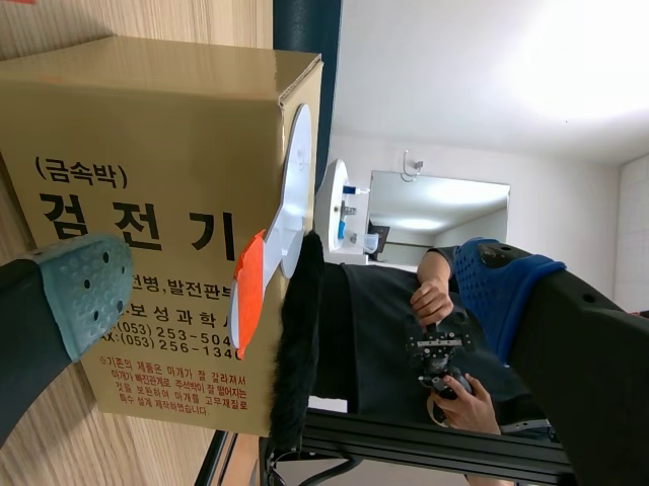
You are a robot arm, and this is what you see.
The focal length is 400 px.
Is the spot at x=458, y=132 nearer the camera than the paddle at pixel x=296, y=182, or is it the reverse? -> The paddle at pixel x=296, y=182 is closer.
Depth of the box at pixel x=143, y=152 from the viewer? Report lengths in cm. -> Approximately 12.8 cm.
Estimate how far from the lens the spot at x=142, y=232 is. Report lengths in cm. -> Maybe 14.5 cm.
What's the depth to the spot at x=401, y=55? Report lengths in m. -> The spot at x=401, y=55 sits about 1.698 m away.
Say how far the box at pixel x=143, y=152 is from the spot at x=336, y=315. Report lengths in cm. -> About 95.9 cm.
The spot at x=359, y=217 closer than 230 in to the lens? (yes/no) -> Yes
